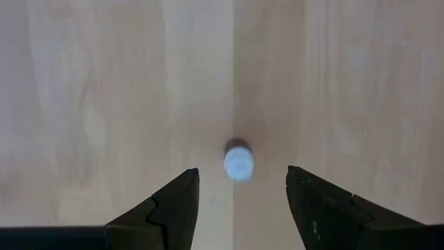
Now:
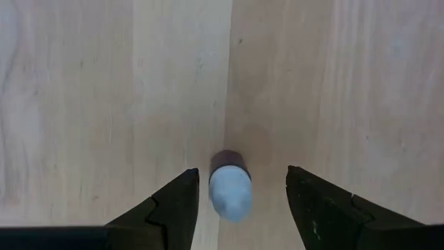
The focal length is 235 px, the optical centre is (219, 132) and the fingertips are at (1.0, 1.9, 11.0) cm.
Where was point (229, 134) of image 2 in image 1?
[236, 126]
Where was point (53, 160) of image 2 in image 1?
[112, 153]
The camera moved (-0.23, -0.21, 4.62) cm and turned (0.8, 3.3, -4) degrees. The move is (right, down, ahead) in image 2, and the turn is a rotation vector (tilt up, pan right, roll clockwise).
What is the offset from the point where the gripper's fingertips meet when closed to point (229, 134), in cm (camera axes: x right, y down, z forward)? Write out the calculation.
In image 1: (236, 126)
Lens distortion: small
With the camera's turn undone = (236, 126) rotated by (-0.8, -3.3, 4) degrees = (223, 130)
Disparity in x = 223 - 229 = -6 px, too small to triangulate
Depth by eye: about 11.7 cm
Right of the camera = (x - centre x) * depth / focal length = (229 - 219) * 11.7 / 235 = 0.5 cm
Down from the camera = (y - centre y) * depth / focal length = (134 - 132) * 11.7 / 235 = 0.1 cm
Offset = (right, down, depth) - fingertips = (0.5, 0.1, 11.7) - (1.0, 1.9, 11.0) = (-0.5, -1.8, 0.7) cm
Between the fingers? maybe
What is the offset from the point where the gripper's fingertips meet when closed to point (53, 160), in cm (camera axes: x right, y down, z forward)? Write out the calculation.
In image 1: (112, 153)
Lens distortion: small
With the camera's turn undone = (112, 153) rotated by (-0.8, -3.3, 4) degrees = (94, 149)
Disparity in x = 94 - 53 = 41 px
Pixels from centre = 94 - 219 = -125 px
Depth = (focal length * move right - pixels from centre * move ahead) / disparity = (235 * (-0.23) - (-125) * 4.62) / 41 = (-54.05 - (-577.5)) / 41 = 523.45 / 41 = 12.8 cm
Right of the camera: about -9.2 cm
Down from the camera: about 1.6 cm
Offset = (right, down, depth) - fingertips = (-9.2, 1.6, 12.8) - (1.0, 1.9, 11.0) = (-10.2, -0.3, 1.8) cm
Between the fingers? no
